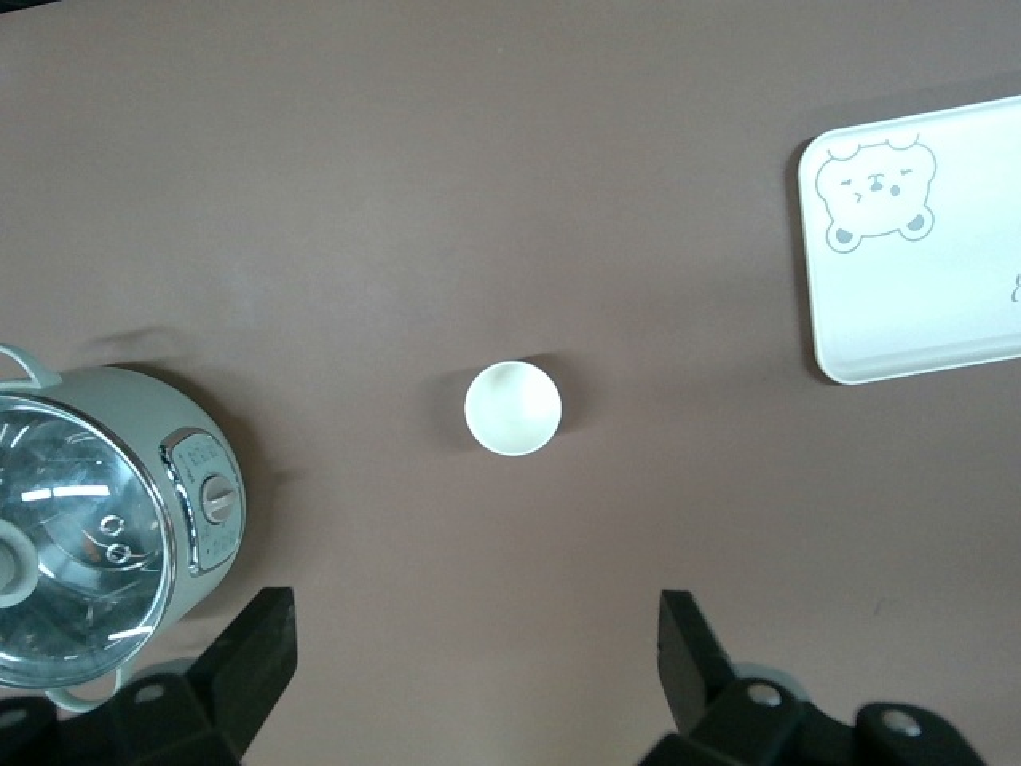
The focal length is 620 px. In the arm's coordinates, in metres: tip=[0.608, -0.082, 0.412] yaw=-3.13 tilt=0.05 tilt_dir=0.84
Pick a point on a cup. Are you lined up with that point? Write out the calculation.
Cup: pixel (512, 399)
Going straight down, the gripper lands at: (519, 409)
Error right in the picture ≈ -0.006 m
Error up in the picture ≈ 0.008 m
Picture right, in the arm's axes = (cos(yaw), sin(yaw)) = (cos(-3.13), sin(-3.13)) = (-1.000, -0.012)
Picture up, in the arm's axes = (-sin(yaw), cos(yaw)) = (0.012, -1.000)
Move = error right · picture right + error up · picture up = -0.006 · (-1.000, -0.012) + 0.008 · (0.012, -1.000) = (0.006, -0.008) m
Goal = tip + move = (0.608, -0.082) + (0.006, -0.008) = (0.614, -0.090) m
Length of the move = √(0.006² + (-0.008)²) = 0.010 m
Lined up (within 0.02 m)? 0.010 < 0.02, so yes
